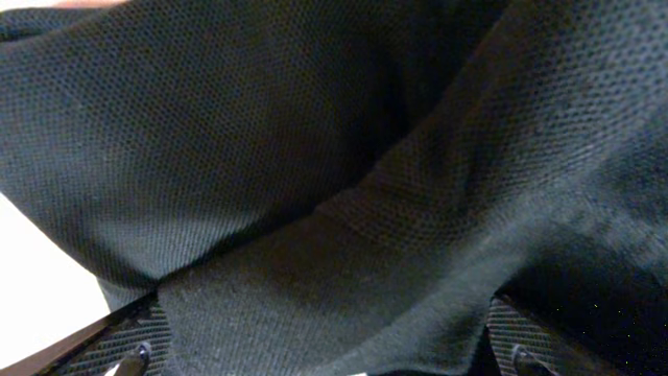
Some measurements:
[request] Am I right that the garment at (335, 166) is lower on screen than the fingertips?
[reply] No
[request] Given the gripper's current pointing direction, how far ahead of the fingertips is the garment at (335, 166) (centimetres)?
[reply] 1.2 centimetres
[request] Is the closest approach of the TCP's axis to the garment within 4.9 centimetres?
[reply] Yes
